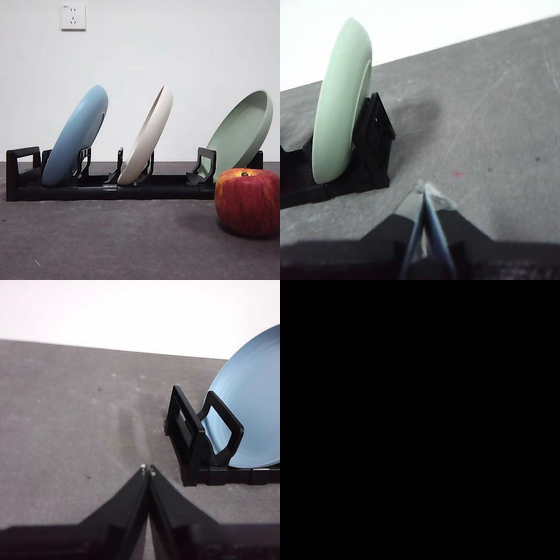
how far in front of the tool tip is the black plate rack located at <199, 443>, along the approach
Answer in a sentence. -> It's 14.4 cm.
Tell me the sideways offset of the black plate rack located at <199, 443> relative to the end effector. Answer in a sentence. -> It comes to 5.6 cm right.
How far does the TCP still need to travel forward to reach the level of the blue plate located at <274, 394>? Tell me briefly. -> Approx. 22.0 cm.
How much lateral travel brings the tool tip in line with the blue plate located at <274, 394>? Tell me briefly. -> 16.4 cm right, approximately.
